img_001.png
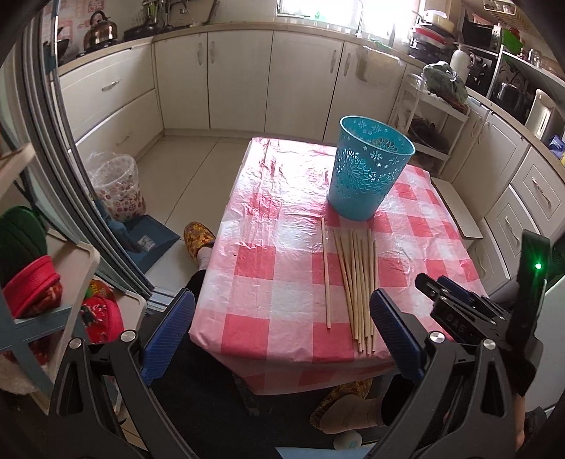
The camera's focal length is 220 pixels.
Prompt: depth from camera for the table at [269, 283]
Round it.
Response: 29 cm

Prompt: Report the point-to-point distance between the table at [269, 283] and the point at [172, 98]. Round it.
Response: 141 cm

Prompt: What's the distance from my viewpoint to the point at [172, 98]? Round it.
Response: 110 cm

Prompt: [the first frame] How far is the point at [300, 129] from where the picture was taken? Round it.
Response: 125 cm

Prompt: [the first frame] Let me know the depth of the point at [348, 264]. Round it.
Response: 33 cm

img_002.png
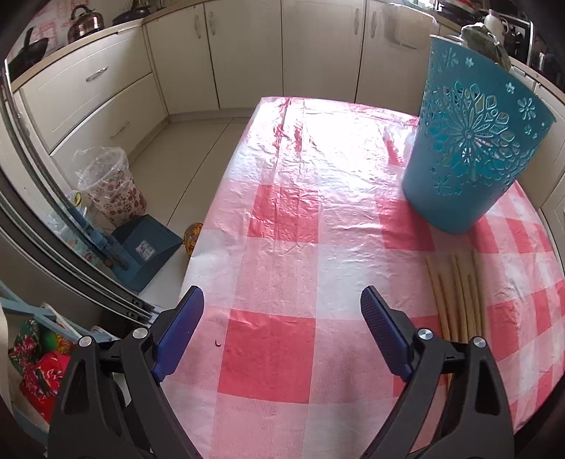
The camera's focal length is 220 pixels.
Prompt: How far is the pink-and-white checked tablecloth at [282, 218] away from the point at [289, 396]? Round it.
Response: 13 cm

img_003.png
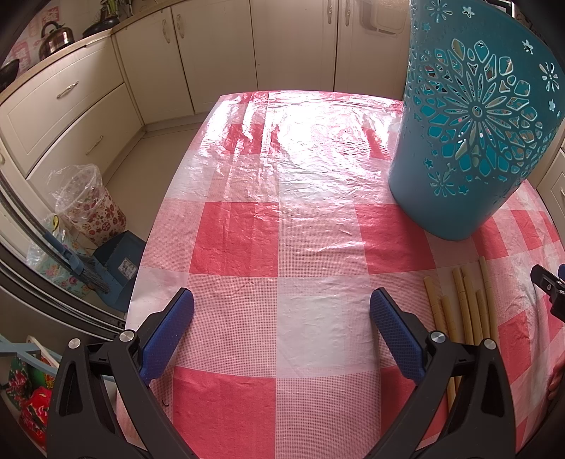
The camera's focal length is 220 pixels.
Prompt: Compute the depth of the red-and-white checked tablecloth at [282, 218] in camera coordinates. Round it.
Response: 15 cm

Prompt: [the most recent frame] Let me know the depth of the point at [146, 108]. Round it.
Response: 95 cm

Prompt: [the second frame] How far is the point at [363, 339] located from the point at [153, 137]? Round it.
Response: 141 cm

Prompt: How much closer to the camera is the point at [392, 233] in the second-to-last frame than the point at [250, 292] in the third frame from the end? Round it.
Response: 11 cm

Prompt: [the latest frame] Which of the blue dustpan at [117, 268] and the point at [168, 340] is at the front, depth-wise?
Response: the point at [168, 340]

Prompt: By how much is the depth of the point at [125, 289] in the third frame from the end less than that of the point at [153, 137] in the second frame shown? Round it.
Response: 74 cm

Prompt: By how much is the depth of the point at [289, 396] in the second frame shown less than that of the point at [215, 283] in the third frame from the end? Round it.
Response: 18 cm

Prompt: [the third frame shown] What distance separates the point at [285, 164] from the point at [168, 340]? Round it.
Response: 16 cm

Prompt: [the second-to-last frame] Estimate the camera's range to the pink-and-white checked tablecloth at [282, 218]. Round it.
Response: 18 cm

